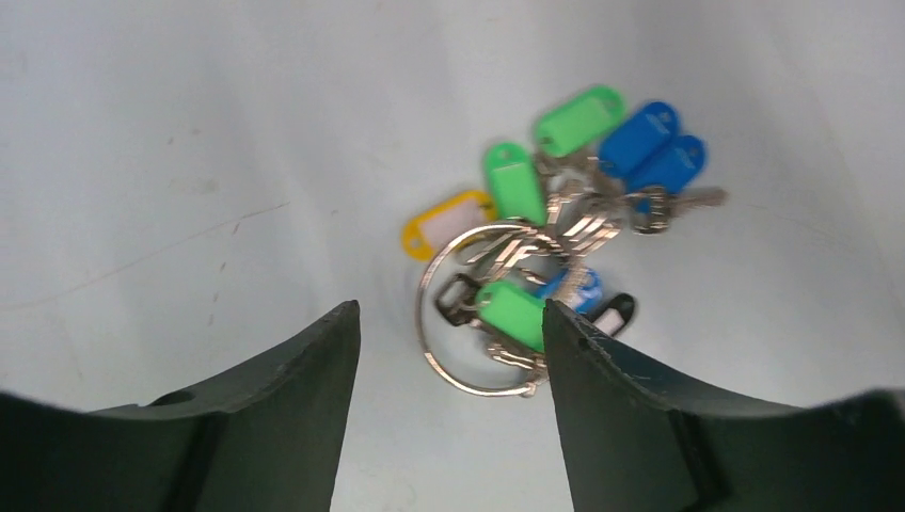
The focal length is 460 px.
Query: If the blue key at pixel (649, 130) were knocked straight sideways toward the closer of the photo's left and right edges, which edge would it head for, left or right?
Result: right
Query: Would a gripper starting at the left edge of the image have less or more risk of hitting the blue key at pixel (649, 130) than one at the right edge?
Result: less
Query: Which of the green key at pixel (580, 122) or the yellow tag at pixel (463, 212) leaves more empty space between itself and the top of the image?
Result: the yellow tag
